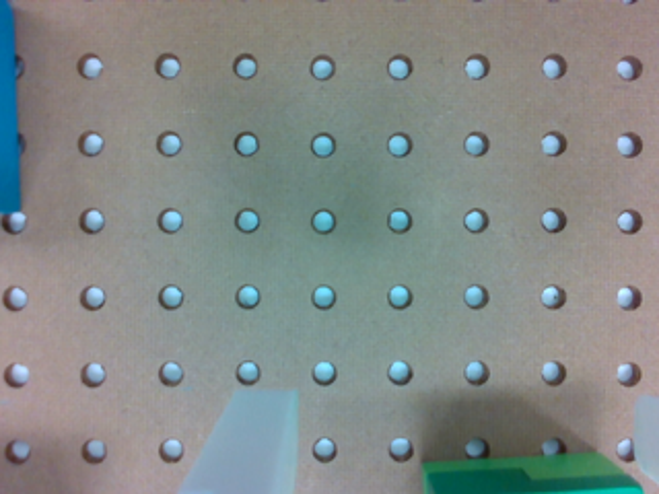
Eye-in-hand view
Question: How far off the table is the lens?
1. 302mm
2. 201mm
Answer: 2. 201mm

